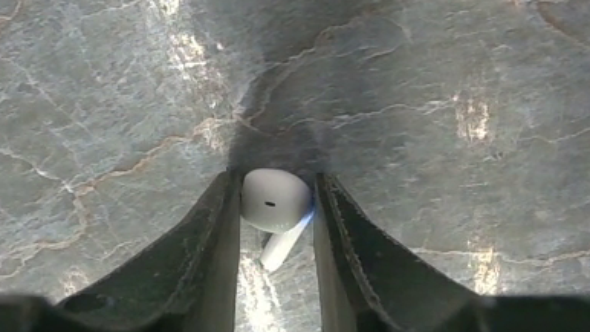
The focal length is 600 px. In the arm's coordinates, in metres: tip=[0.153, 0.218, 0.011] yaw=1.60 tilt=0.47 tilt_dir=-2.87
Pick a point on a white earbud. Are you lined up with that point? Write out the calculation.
White earbud: at (277, 199)
Where the gripper would land: (278, 185)
Error right in the picture ≈ 0.000 m
Error up in the picture ≈ -0.003 m
Picture right, in the arm's axes = (cos(yaw), sin(yaw)) = (cos(1.60), sin(1.60)) = (-0.029, 1.000)
Picture up, in the arm's axes = (-sin(yaw), cos(yaw)) = (-1.000, -0.029)
Move = error right × picture right + error up × picture up = 0.000 × (-0.029, 1.000) + (-0.003) × (-1.000, -0.029) = (0.003, 0.000) m
Goal = tip + move = (0.153, 0.218) + (0.003, 0.000) = (0.156, 0.218) m
Distance to move = √(0.003² + 0.000²) = 0.003 m
Lined up (within 0.02 m)? 0.003 < 0.02, so yes
